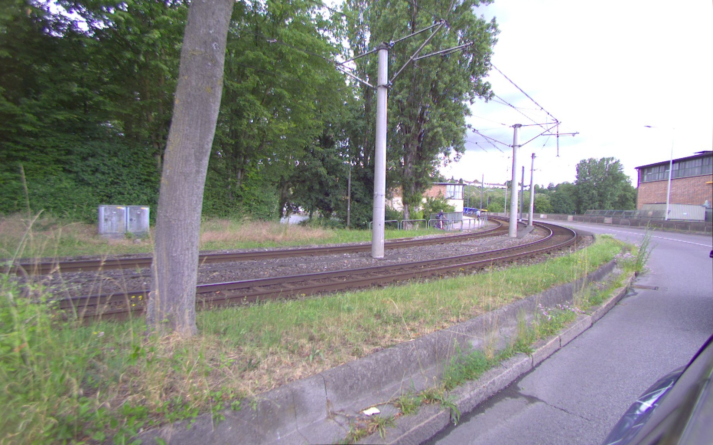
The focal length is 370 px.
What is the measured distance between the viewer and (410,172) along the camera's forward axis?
2808cm

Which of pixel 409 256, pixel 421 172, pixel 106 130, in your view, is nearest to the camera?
pixel 409 256

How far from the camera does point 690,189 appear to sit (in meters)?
46.9

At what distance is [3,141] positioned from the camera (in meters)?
14.0

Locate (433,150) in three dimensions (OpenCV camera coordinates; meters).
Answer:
(5.92, -4.75, 26.57)

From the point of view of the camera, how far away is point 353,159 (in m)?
30.6

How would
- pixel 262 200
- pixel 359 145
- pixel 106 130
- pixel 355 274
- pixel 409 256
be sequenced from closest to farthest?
pixel 355 274
pixel 409 256
pixel 262 200
pixel 359 145
pixel 106 130

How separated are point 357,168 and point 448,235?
11.3 meters

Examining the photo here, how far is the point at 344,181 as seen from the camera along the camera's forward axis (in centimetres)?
2958

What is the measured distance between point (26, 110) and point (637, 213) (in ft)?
184

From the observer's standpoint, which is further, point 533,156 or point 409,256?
point 533,156

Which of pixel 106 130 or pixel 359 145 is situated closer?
pixel 359 145

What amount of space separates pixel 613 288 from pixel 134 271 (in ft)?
32.0

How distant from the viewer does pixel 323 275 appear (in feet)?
28.4

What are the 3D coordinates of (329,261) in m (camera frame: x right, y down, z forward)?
(-0.63, 1.19, 10.36)

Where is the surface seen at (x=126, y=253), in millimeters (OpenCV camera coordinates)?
(-6578, 995, 10765)

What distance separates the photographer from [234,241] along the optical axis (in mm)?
14093

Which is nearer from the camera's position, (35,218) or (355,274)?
(355,274)

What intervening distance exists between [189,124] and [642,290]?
9.71 metres

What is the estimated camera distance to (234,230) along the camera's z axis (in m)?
14.6

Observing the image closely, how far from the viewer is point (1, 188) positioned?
1258 cm

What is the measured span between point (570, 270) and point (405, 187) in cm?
2061

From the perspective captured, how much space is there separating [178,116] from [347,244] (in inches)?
530
